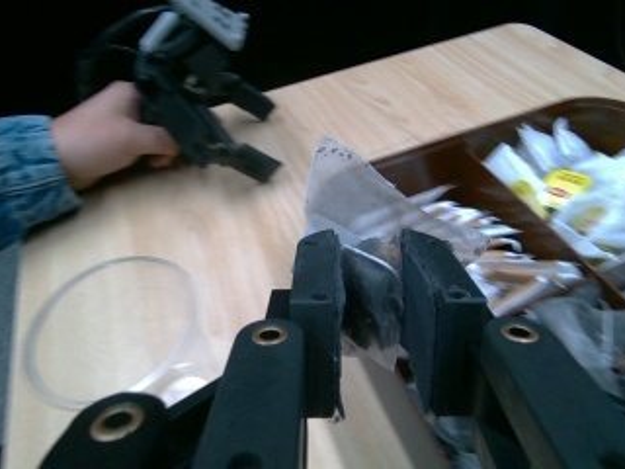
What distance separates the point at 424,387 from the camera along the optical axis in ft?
0.261

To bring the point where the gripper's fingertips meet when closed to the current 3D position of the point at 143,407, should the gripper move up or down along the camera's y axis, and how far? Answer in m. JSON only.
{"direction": "down", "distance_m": 0.017}

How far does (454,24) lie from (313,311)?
1274mm

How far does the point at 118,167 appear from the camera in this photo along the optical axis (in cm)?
35.0

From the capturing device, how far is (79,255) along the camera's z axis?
333mm

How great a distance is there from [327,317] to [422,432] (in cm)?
12.5

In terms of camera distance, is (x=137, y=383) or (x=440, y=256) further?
(x=137, y=383)

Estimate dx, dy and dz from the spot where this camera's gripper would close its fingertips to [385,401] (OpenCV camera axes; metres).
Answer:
(0.027, 0.086, 0.120)

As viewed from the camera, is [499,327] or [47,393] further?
[47,393]

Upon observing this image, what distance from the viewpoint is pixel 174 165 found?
15.58 inches

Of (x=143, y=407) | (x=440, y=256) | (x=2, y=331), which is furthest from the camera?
(x=2, y=331)

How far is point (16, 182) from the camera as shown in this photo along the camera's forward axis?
307 mm

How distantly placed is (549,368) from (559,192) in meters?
0.249

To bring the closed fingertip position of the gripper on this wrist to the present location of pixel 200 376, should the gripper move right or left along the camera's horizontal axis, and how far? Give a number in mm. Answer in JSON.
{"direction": "left", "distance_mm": 81}

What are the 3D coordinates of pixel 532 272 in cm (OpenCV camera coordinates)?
(11.7, 2.0, 22.0)

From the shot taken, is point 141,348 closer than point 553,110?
Yes

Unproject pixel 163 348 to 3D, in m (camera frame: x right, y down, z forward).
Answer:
(-0.094, 0.072, 0.271)

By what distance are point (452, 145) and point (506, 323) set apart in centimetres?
24.1

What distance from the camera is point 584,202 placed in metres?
0.247

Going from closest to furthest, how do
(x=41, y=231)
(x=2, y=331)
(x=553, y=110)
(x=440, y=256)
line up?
(x=440, y=256), (x=553, y=110), (x=41, y=231), (x=2, y=331)

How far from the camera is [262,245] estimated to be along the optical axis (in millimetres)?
322

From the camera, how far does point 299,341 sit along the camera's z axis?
0.068m

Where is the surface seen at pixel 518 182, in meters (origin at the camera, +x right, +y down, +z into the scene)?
(0.138, -0.035, 0.277)

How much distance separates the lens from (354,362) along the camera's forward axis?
0.252m

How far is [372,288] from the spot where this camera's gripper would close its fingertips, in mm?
17

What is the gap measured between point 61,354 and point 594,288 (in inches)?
12.48
